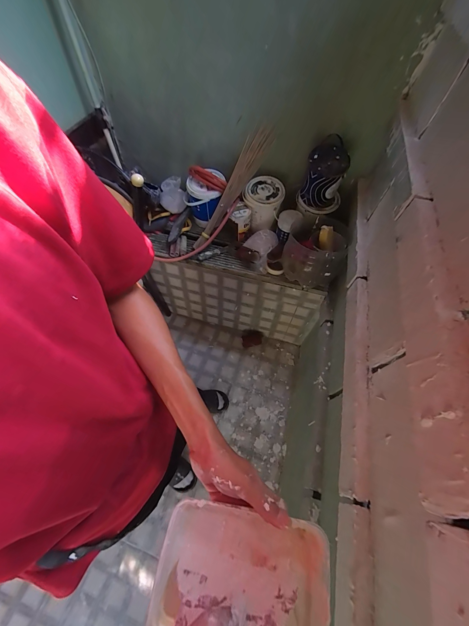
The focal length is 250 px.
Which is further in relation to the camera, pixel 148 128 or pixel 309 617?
pixel 148 128

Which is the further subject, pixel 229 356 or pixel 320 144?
pixel 229 356

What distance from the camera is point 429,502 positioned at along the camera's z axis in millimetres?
330

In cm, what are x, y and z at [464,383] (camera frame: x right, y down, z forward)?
(31.9, 9.8, 35.6)

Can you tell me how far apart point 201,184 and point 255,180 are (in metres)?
0.243

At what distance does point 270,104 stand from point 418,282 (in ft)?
2.981

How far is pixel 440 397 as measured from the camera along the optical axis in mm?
362

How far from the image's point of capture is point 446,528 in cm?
29.9

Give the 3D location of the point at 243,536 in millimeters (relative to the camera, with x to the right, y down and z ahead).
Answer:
(11, 257, 288)

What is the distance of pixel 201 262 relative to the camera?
1.175 m

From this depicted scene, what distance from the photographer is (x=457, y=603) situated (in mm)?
264

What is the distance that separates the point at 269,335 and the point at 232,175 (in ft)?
2.882

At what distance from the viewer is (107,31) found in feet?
3.048

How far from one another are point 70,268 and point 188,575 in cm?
31.8

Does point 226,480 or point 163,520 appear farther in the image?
point 163,520

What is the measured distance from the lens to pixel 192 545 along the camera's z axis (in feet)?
0.923

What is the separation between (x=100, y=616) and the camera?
0.935m

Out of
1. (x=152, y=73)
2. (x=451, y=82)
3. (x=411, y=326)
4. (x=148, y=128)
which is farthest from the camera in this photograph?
(x=148, y=128)

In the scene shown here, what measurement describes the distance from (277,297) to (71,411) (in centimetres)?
106.5

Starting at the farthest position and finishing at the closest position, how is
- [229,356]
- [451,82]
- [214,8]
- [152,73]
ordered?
[229,356] → [152,73] → [214,8] → [451,82]

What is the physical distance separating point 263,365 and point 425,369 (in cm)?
110.6

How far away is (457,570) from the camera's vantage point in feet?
0.903

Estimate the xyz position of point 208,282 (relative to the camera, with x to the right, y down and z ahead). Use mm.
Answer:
(-127, -148, 1260)
